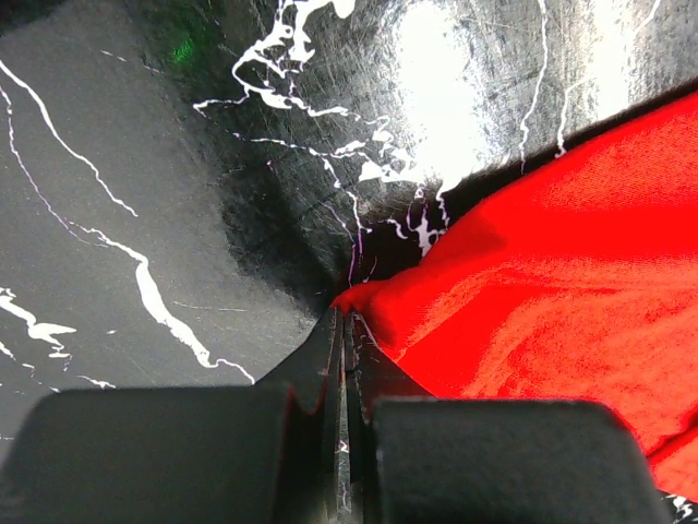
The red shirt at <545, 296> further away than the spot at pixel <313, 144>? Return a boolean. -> True
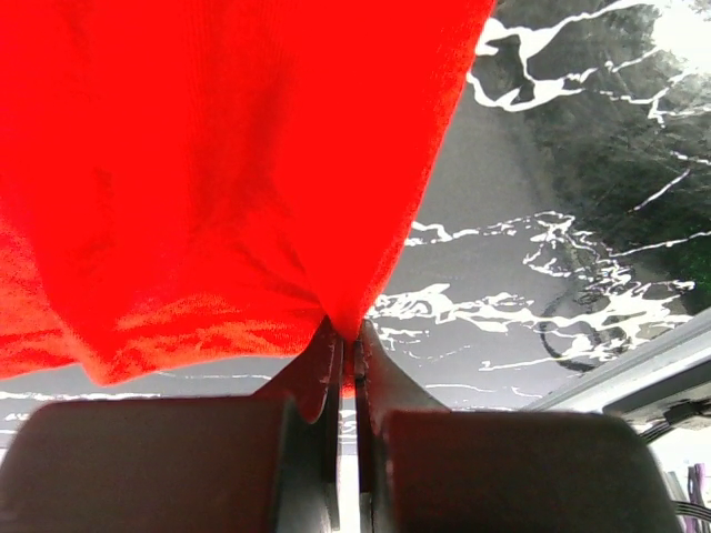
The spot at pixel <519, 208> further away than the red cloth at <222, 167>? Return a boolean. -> True
